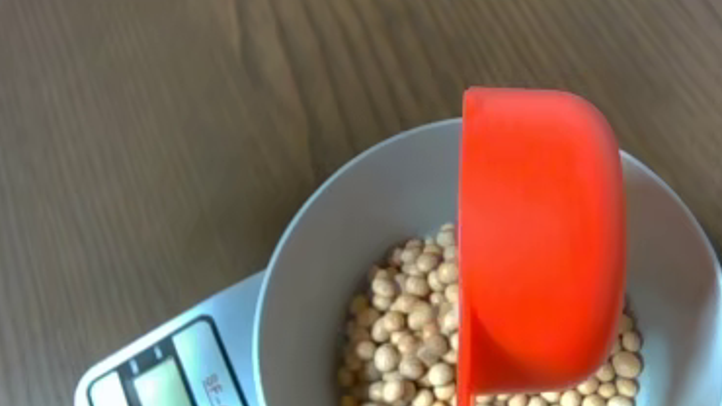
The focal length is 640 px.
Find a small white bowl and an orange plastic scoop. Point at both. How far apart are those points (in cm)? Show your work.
Small white bowl: at (387, 200), depth ≈ 19.1 cm
Orange plastic scoop: at (543, 268), depth ≈ 9.8 cm
Gap in the image plane ≈ 4.2 cm
Depth gap = 19.1 - 9.8 = 9.3 cm
Distance = √(gap in the image plane² + depth gap²) = √(4.2² + 9.3²) = 10.2 cm
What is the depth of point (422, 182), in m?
0.19
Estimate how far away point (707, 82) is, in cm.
27.7
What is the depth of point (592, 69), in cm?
28.4
